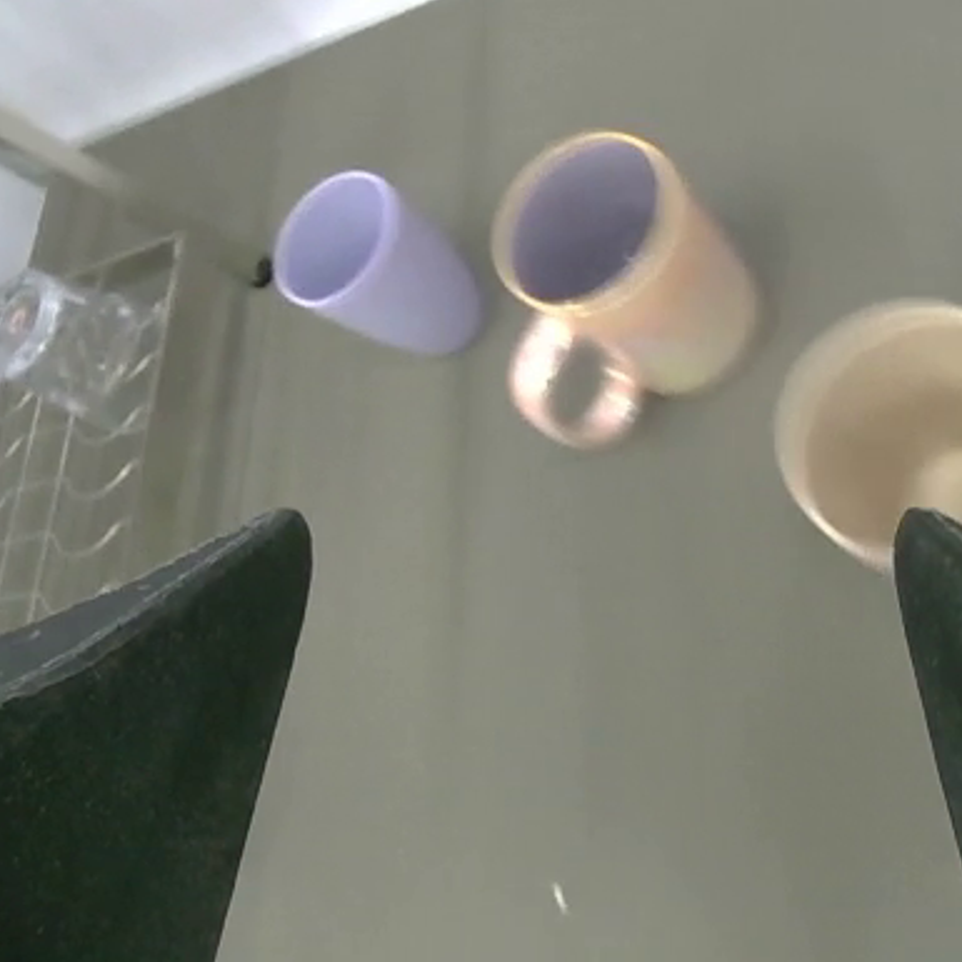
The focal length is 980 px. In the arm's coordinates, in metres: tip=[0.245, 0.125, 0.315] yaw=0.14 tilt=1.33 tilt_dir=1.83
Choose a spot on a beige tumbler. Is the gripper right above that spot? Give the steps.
Beige tumbler: at (925, 433)
Where the gripper would land: (949, 725)
Gap right in the picture ≈ 0.013 m (measured parallel to the ground, though from here the point appears left of the landing spot)
Gap up in the picture ≈ 0.111 m
Picture right, in the arm's axes = (cos(yaw), sin(yaw)) = (cos(0.14), sin(0.14)) = (0.990, 0.140)
Picture up, in the arm's axes = (-sin(yaw), cos(yaw)) = (-0.140, 0.990)
Move = gap right × picture right + gap up × picture up = 0.013 × (0.990, 0.140) + 0.111 × (-0.140, 0.990) = (-0.003, 0.112) m
Goal = tip + move = (0.245, 0.125) + (-0.003, 0.112) = (0.242, 0.237) m
Length of the move = √((-0.003)² + 0.112²) = 0.112 m
Lined up (within 0.02 m)? 0.112 ≥ 0.02, so no
